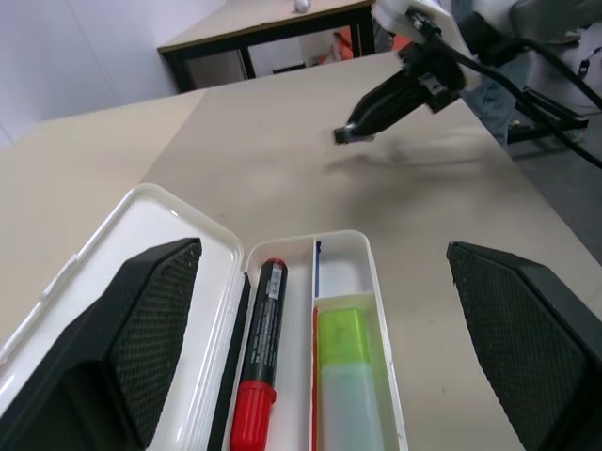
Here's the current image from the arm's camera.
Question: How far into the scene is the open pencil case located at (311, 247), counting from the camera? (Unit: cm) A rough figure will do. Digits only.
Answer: 28

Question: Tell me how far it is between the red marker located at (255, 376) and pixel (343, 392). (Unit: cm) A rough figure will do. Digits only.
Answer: 5

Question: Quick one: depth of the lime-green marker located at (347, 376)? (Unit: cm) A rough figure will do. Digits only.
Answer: 19

